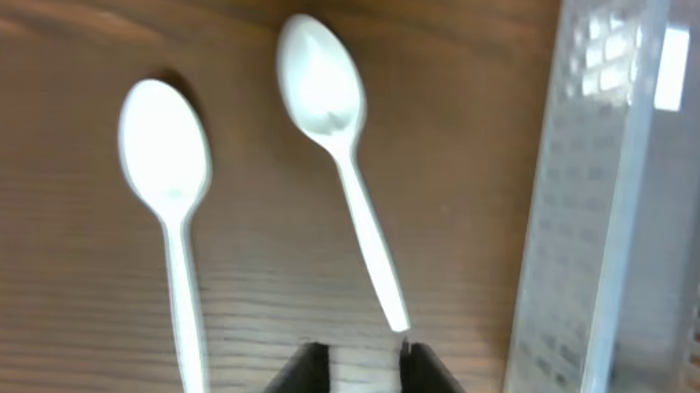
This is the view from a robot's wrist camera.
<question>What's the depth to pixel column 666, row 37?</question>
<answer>Approximately 25.1 cm.</answer>
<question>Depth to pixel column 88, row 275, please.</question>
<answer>Pixel column 88, row 275 sits about 22.8 cm away.</answer>
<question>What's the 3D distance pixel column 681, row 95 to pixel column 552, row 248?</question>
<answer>About 12.7 cm apart.</answer>
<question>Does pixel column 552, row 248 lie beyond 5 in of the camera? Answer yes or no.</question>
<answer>yes</answer>
